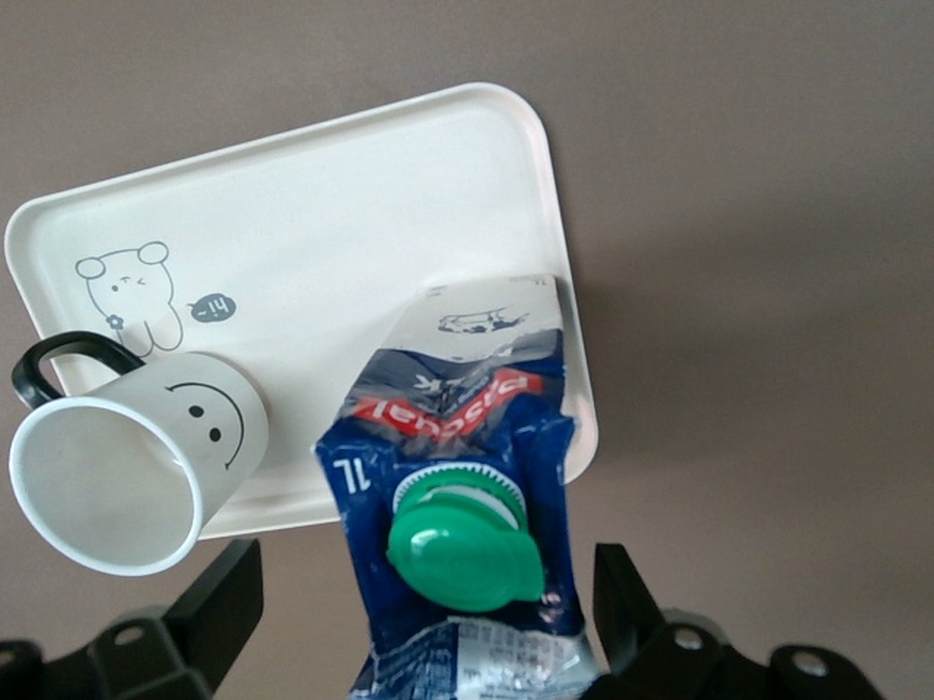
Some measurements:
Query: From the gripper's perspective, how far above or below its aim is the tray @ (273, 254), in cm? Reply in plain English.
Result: Approximately 9.6 cm up.
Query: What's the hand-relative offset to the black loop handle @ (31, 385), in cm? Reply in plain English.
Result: Move the gripper 20.0 cm left, 3.1 cm up and 11.1 cm forward.
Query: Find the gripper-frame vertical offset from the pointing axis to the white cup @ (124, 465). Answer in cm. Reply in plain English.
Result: The gripper's vertical error to the white cup @ (124, 465), expressed in its own frame, is 2.2 cm down.
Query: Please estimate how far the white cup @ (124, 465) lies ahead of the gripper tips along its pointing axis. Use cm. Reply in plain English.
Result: Approximately 15.1 cm.
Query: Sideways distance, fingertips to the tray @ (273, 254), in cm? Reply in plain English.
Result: It comes to 9.7 cm left.
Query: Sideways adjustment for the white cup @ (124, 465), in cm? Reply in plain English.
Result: Best guess: 18.2 cm left.
